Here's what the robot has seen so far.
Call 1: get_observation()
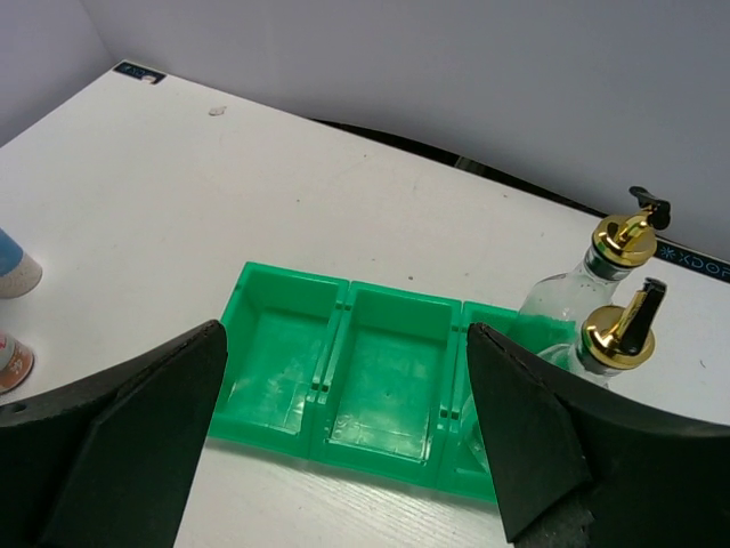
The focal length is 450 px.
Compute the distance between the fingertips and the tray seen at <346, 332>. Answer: 12.1 inches
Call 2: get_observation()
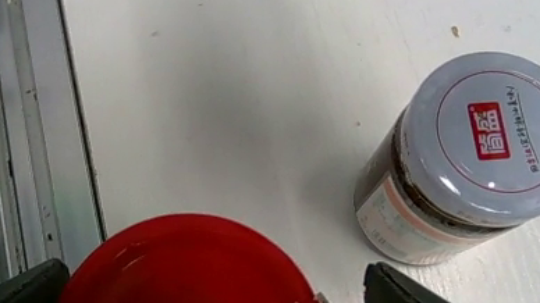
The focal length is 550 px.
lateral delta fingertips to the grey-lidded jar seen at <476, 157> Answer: 3.3 inches right
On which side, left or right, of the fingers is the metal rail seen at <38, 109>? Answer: left
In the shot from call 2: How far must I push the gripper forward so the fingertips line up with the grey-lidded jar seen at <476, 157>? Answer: 1.8 inches
